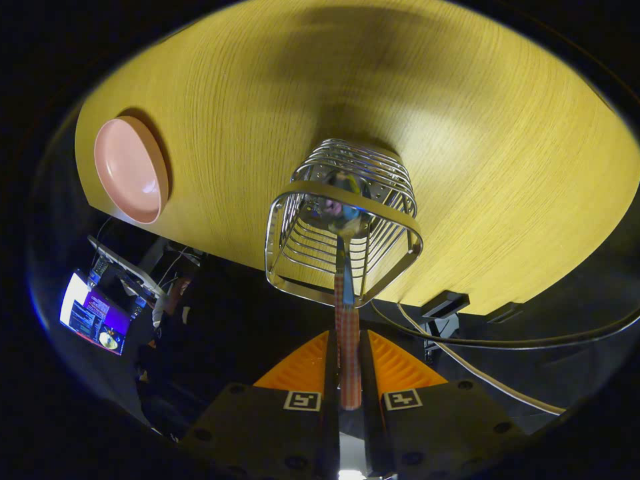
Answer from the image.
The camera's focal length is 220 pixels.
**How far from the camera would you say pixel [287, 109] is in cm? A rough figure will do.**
around 15 centimeters

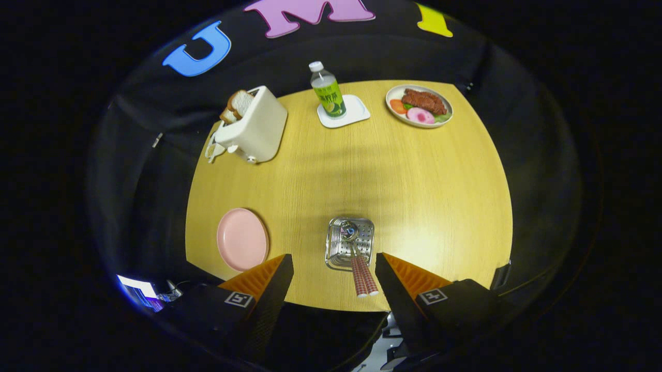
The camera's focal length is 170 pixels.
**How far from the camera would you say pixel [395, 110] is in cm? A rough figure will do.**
around 38 centimeters

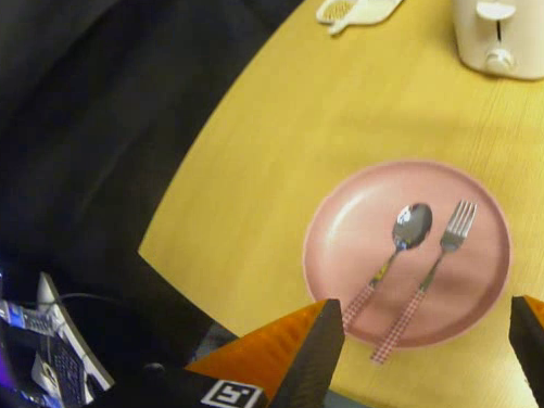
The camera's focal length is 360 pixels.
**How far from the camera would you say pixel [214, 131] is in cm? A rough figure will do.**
around 57 centimeters

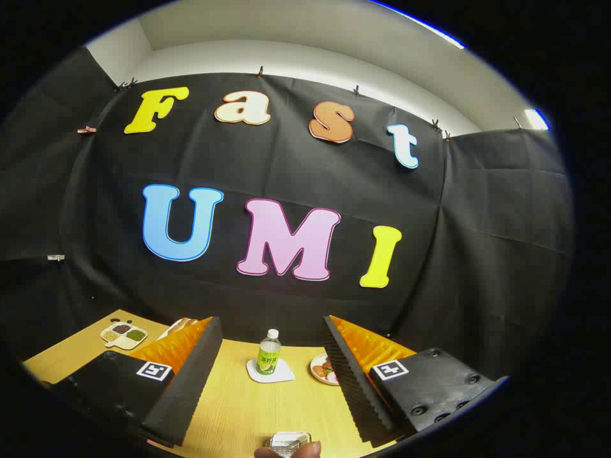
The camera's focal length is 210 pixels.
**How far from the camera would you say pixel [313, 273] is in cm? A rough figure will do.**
around 78 centimeters

